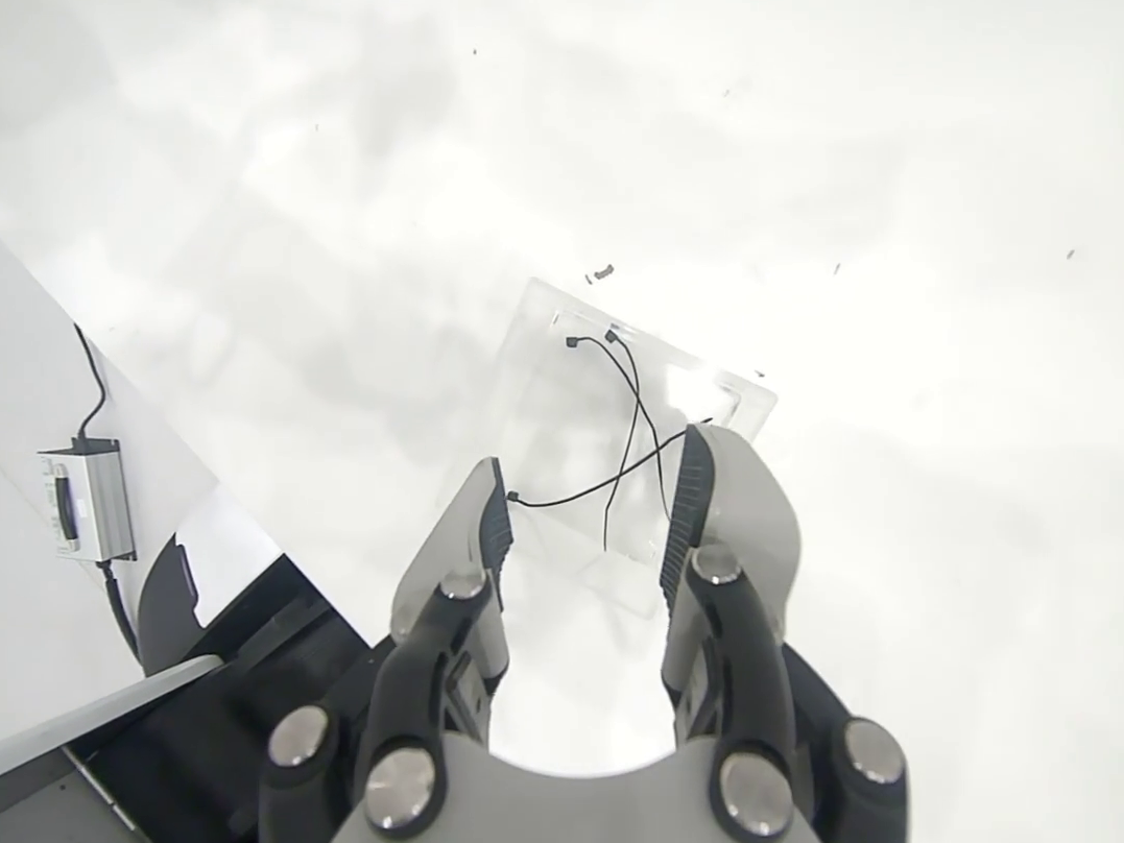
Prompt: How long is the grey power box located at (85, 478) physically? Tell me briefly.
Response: around 10.5 in

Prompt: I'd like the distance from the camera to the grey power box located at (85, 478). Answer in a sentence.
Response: It's about 39.7 in away.

